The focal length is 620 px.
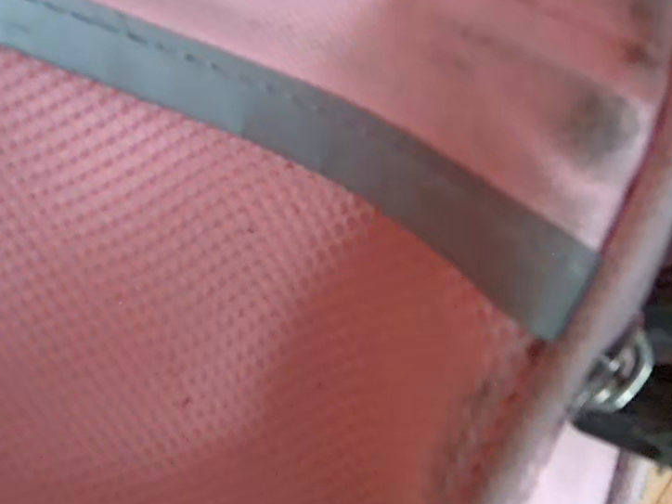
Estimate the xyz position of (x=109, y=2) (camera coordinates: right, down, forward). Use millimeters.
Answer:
(-26, -28, 79)

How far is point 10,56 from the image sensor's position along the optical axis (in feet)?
0.28

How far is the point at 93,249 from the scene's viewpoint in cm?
9.0

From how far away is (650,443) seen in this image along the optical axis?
7.7 cm

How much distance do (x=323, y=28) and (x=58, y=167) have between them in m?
0.04

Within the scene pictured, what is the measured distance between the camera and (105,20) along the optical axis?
0.08 m

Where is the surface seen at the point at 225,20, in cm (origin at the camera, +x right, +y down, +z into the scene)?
(-1.3, -2.6, 7.7)

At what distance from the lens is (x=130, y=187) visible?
8.7 cm

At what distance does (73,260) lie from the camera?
0.297 feet

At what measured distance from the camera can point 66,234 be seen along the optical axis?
90mm

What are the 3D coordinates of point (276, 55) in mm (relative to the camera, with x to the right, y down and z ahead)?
(-7, -22, 76)

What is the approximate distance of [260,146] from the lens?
0.08 meters

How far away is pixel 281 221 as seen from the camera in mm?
84
